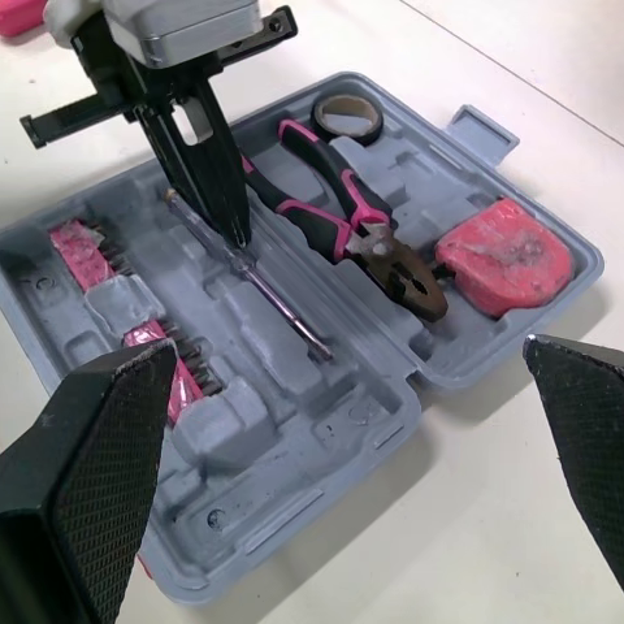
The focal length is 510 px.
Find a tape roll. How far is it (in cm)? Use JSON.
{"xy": [350, 120], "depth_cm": 31.6}
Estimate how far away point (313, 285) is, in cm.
24.1
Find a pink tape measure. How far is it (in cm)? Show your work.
Pixel: (503, 254)
Edges: (465, 221), (546, 302)
Size in pixels = sqrt((546 - 465)^2 + (302 - 221)^2) = 115 px
Real size: about 5.7 cm
Depth = focal length * real size / size in pixels = 510 * 5.7 / 115 = 25.3 cm
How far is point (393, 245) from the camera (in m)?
0.254
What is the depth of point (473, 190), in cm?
28.3
